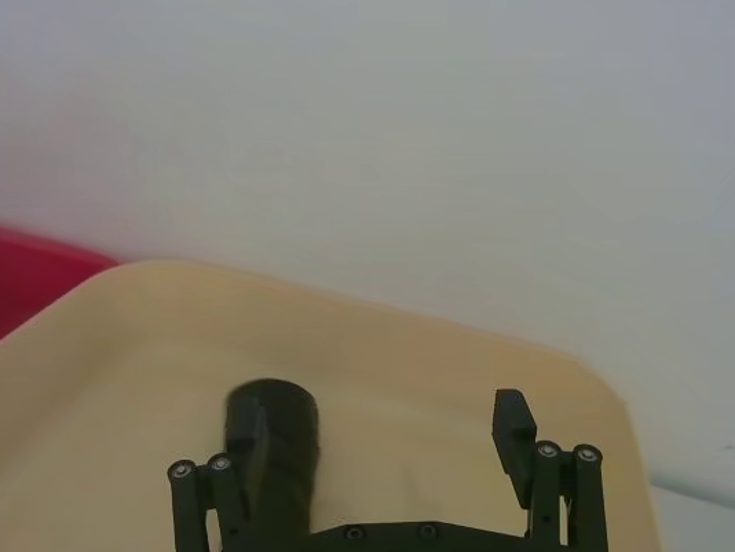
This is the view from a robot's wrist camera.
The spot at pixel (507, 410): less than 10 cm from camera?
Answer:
Nope
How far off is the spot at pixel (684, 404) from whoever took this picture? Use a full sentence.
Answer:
Relative to the camera, the spot at pixel (684, 404) sits at a depth of 35.3 cm.
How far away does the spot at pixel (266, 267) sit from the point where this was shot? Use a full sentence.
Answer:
The distance from the camera to the spot at pixel (266, 267) is 39.0 cm.
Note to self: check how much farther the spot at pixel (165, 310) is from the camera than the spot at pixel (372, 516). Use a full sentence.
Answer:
Compared with the spot at pixel (372, 516), the spot at pixel (165, 310) is farther from the lens by 8.8 cm.
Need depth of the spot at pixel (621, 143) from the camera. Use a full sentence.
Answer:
Along the camera's viewing axis, the spot at pixel (621, 143) is 28.6 cm out.
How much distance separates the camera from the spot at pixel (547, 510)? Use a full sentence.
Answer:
The spot at pixel (547, 510) lies at roughly 13.4 cm from the camera.
